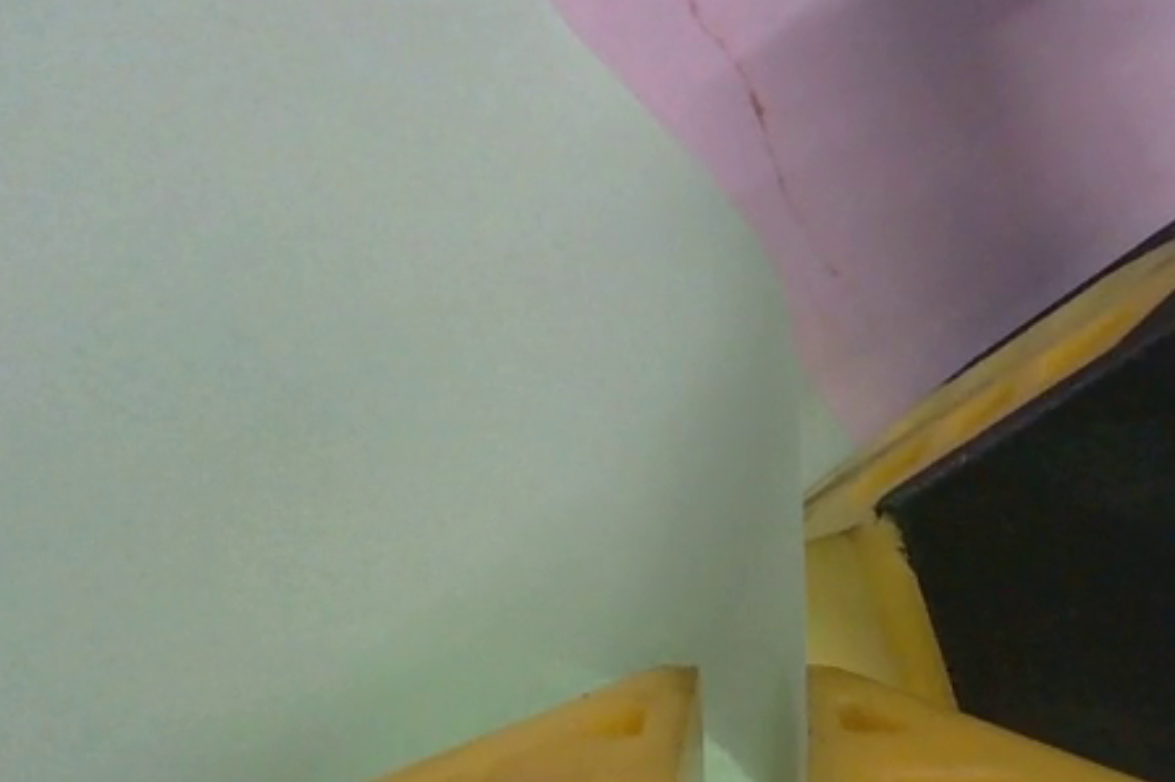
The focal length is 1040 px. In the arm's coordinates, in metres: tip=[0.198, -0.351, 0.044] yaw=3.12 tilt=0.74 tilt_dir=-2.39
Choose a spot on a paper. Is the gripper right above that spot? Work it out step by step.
Paper: at (342, 387)
Going straight down, the gripper lands at: (607, 650)
Error right in the image ~ -0.029 m
Error up in the image ~ 0.030 m
Image right, in the arm's axes = (cos(yaw), sin(yaw)) = (cos(3.12), sin(3.12)) = (-1.000, 0.022)
Image up, in the arm's axes = (-sin(yaw), cos(yaw)) = (-0.022, -1.000)
Move = error right * image right + error up * image up = -0.029 * (-1.000, 0.022) + 0.030 * (-0.022, -1.000) = (0.028, -0.031) m
Goal = tip + move = (0.198, -0.351) + (0.028, -0.031) = (0.226, -0.382) m
Distance to move = sqrt(0.028**2 + (-0.031)**2) = 0.042 m
Lined up (within 0.02 m)? 0.042 >= 0.02, so no
